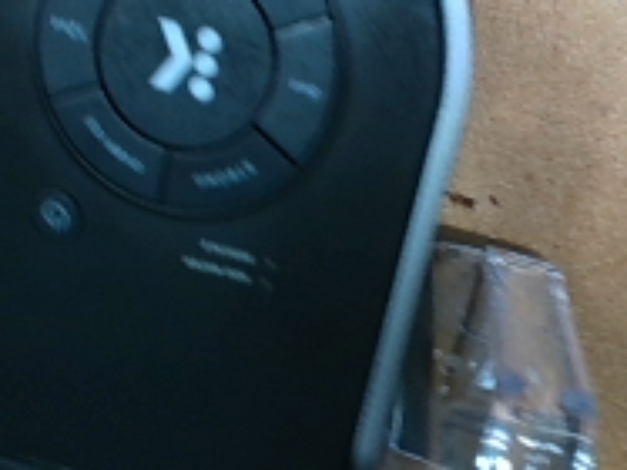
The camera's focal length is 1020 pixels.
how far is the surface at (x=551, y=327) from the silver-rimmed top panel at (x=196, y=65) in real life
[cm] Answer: 16.2 cm
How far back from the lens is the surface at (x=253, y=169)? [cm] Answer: 22.2 cm
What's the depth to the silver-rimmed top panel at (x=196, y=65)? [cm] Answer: 21.6 cm
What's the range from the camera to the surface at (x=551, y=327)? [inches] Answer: 12.8 in
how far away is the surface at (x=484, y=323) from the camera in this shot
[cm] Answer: 33.5 cm
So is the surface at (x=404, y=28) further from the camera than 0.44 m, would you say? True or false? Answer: false
